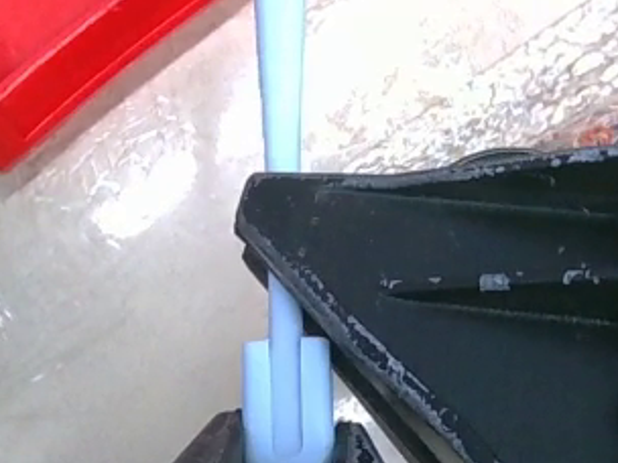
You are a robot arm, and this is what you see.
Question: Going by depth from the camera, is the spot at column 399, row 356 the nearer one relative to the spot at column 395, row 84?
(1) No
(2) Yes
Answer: 2

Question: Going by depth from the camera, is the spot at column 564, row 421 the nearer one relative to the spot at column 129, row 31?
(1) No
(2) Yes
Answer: 2

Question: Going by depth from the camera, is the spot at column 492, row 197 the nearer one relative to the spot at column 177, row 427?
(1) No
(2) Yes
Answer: 2

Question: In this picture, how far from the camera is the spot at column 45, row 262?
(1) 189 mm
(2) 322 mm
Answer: 2

